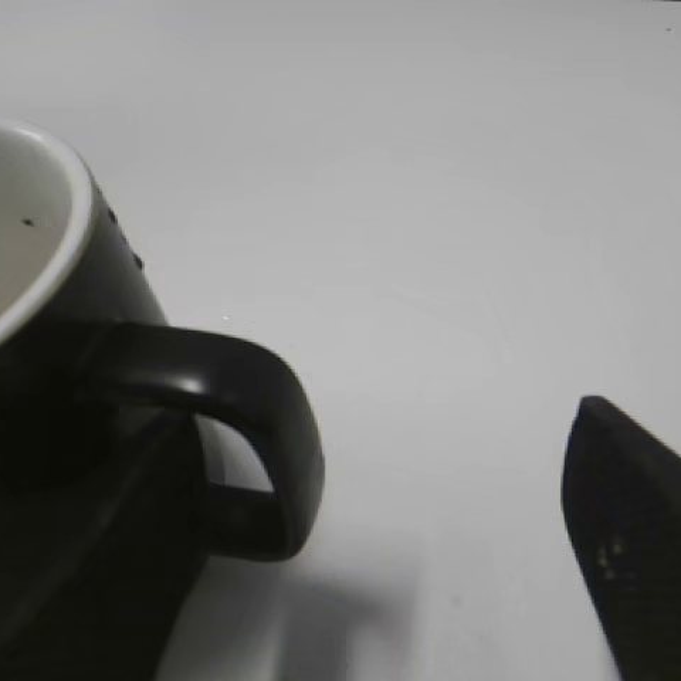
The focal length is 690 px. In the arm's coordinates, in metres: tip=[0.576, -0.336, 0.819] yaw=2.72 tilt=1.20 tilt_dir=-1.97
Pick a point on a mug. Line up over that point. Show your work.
Mug: pixel (61, 358)
Spot straight below the gripper: (396, 562)
Offset right in the picture ≈ -0.043 m
Offset up in the picture ≈ -0.003 m
Picture right, in the arm's axes = (cos(yaw), sin(yaw)) = (cos(2.72), sin(2.72)) = (-0.912, 0.409)
Picture up, in the arm's axes = (-sin(yaw), cos(yaw)) = (-0.409, -0.912)
Move = offset right * picture right + offset up * picture up = -0.043 * (-0.912, 0.409) + (-0.003) * (-0.409, -0.912) = (0.040, -0.015) m
Target = tip + move = (0.576, -0.336) + (0.040, -0.015) = (0.616, -0.351) m
Length of the move = sqrt(0.040^2 + (-0.015)^2) = 0.043 m
Lined up before the move (within 0.02 m)? 0.043 >= 0.02, so no
